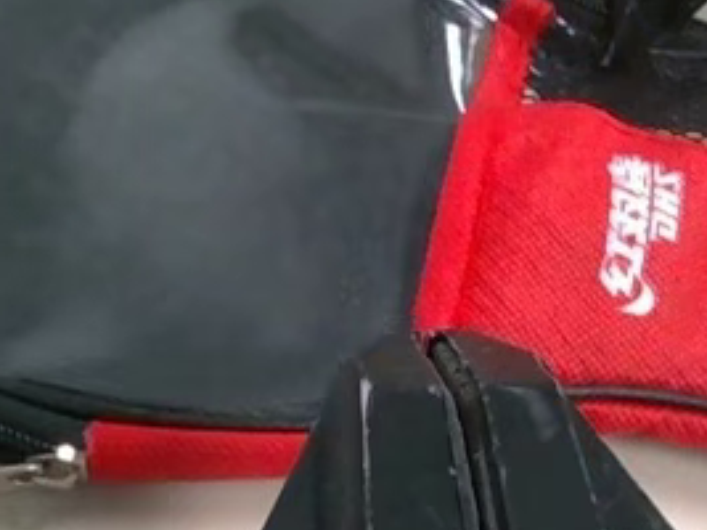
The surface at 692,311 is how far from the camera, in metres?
Depth: 0.213 m.
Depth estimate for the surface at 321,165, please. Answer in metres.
Somewhere near 0.230 m.
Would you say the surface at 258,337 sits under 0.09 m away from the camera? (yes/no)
no
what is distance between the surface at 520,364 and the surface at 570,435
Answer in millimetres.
Approximately 10 mm.
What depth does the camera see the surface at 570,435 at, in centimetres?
About 7.3 cm from the camera.
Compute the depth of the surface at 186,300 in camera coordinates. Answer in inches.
That's 8.1 in.
